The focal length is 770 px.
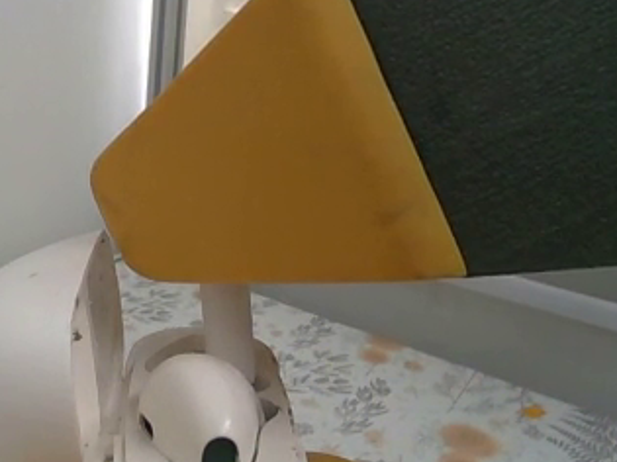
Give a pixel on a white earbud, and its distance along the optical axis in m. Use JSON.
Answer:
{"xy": [200, 410], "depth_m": 0.078}

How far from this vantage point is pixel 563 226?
7.8cm

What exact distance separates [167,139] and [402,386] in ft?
2.146

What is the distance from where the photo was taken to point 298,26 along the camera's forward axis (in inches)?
2.90

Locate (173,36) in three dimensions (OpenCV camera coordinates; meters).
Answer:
(-0.161, -0.232, 0.902)

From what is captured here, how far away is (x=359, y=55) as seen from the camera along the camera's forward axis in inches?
2.88

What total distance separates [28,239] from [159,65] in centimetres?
26.1

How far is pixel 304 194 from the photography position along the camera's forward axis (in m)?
0.079

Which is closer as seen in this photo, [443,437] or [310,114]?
[310,114]

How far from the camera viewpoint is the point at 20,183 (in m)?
0.817

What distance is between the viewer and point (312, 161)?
77mm

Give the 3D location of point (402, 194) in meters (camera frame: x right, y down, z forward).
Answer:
(0.009, -0.003, 0.075)

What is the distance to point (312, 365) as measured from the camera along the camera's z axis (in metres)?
0.729

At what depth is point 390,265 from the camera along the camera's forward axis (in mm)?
78

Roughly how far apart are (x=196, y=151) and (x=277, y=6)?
0.71 inches

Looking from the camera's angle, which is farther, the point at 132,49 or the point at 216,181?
the point at 132,49

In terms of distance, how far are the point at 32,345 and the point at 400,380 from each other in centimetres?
67.2

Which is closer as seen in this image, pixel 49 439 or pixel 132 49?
pixel 49 439
